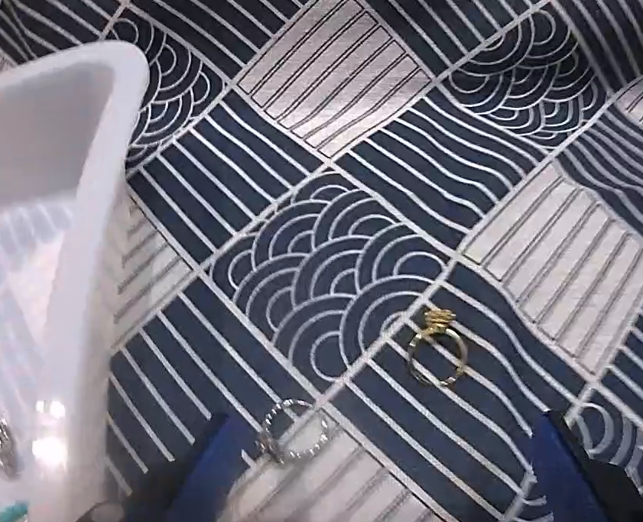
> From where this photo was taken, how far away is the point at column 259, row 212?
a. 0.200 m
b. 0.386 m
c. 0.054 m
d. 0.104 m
a
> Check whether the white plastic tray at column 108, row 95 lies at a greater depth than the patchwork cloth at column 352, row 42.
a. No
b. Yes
a
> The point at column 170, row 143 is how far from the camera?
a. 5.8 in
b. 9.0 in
b
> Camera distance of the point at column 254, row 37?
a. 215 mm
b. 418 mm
a
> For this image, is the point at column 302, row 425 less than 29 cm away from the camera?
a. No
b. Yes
b
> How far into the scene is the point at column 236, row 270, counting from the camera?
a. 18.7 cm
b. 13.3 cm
a
